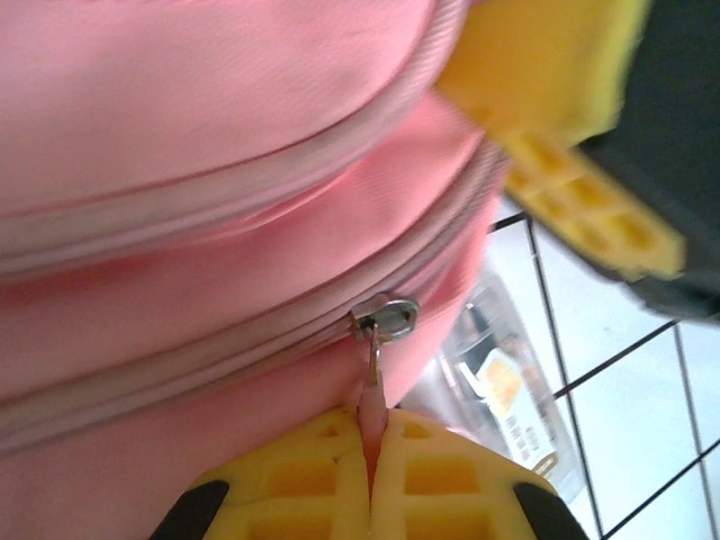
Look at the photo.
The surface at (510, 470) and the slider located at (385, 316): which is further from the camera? The slider located at (385, 316)
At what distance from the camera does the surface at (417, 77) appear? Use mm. 80 millimetres
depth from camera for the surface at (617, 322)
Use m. 0.258 metres
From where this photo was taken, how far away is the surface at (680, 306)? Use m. 0.099 metres
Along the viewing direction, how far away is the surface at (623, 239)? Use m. 0.087 metres
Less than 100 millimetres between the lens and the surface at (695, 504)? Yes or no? No
